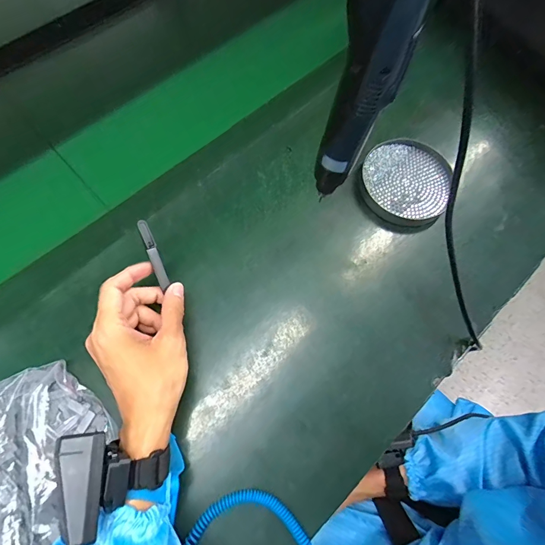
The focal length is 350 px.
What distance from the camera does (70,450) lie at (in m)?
0.254

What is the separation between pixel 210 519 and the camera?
0.307 meters

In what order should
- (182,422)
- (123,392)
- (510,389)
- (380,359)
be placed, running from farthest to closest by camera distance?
1. (510,389)
2. (380,359)
3. (182,422)
4. (123,392)

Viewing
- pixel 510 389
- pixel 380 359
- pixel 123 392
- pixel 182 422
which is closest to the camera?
pixel 123 392

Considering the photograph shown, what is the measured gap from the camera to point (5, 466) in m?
0.306

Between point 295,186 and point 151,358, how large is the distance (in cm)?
26.7

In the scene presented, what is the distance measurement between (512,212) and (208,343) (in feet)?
1.322

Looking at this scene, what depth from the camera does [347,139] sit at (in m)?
0.264

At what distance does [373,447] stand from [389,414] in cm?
3.5

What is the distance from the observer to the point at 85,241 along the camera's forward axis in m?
0.402

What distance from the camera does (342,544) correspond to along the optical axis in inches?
17.50

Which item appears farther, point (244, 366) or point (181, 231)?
point (181, 231)

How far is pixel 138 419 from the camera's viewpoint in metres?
0.286

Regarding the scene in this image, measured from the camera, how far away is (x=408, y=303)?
401 millimetres

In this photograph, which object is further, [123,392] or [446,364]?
[446,364]

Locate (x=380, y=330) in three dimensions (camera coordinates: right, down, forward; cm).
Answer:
(11.8, 6.4, 38.8)

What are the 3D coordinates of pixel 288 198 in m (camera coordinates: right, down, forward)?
(0.020, -0.091, 0.437)

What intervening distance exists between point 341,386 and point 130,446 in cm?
19.9

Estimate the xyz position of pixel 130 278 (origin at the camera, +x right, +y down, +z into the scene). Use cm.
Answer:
(-13.4, 0.5, 33.4)

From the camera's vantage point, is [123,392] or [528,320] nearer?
[123,392]

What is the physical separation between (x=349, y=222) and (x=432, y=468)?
30.6cm

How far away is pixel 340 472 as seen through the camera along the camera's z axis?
13.17 inches

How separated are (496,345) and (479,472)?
940 millimetres
